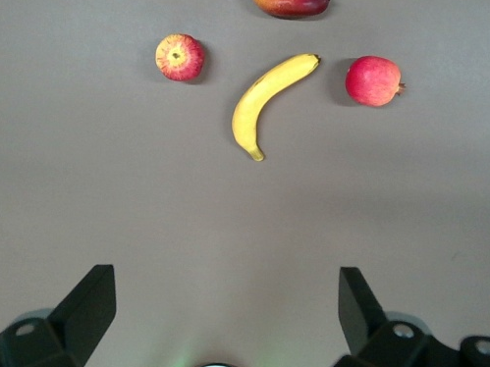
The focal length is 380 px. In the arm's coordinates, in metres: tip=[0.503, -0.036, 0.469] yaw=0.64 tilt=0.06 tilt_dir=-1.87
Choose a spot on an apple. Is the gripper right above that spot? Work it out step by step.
Apple: pixel (181, 54)
Where the gripper would land: (257, 145)
Error right in the picture ≈ -0.108 m
Error up in the picture ≈ 0.144 m
Picture right, in the arm's axes = (cos(yaw), sin(yaw)) = (cos(0.64), sin(0.64)) = (0.802, 0.597)
Picture up, in the arm's axes = (-sin(yaw), cos(yaw)) = (-0.597, 0.802)
Move = error right × picture right + error up × picture up = -0.108 × (0.802, 0.597) + 0.144 × (-0.597, 0.802) = (-0.173, 0.051) m
Goal = tip + move = (0.503, -0.036) + (-0.173, 0.051) = (0.330, 0.015) m
Length of the move = √((-0.173)² + 0.051²) = 0.180 m
Lined up (within 0.02 m)? 0.180 ≥ 0.02, so no
